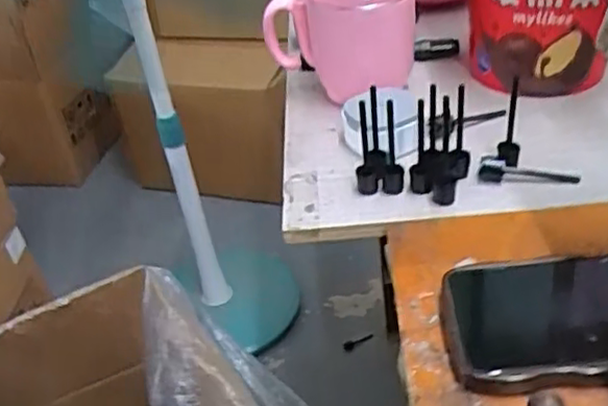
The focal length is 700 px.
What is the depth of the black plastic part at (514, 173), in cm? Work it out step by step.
Edges: (478, 170), (580, 176)
Physical size ≈ 6.6 cm
Size in the image = √((580 − 478)² + (176 − 170)²) = 102 px
Distance = focal length × physical size / size in the image = 700 × 6.6 / 102 = 45.3 cm
